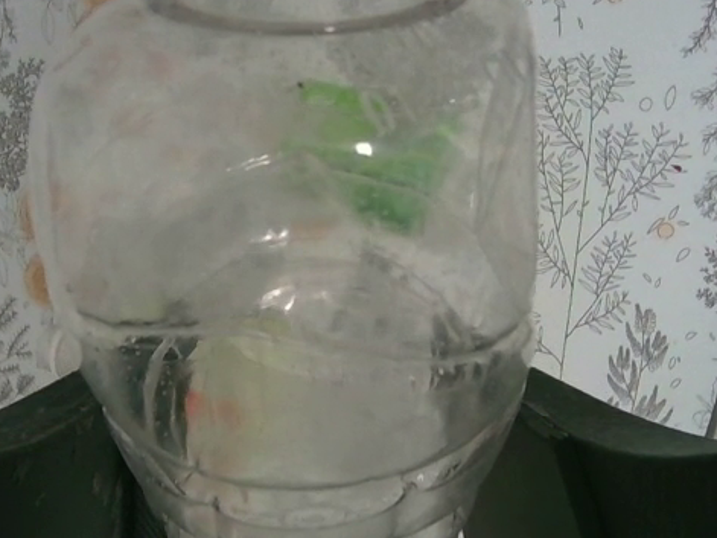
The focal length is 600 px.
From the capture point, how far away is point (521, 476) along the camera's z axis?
0.091m

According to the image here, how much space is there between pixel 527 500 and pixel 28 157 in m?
0.354

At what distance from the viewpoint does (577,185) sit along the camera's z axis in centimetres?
30.8

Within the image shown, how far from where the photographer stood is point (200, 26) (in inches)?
12.59

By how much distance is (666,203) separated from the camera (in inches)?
11.98

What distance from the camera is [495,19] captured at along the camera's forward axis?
12.25 inches

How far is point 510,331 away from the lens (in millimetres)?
332

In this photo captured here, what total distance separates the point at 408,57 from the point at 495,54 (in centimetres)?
4.5

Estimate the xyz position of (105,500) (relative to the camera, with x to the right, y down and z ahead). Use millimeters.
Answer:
(-38, 34, 87)

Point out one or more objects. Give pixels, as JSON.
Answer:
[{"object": "unlabelled clear bottle", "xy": [285, 261]}]

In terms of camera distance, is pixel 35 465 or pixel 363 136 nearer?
pixel 35 465

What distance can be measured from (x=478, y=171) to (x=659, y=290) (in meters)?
0.107

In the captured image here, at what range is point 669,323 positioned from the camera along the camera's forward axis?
31.0 cm

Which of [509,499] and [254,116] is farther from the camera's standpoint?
[254,116]

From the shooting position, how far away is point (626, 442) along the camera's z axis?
73 mm

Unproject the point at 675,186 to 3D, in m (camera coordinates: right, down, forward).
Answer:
(0.155, -0.041, 0.303)

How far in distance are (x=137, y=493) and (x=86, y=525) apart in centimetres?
2.0

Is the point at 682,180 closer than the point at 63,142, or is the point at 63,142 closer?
the point at 682,180
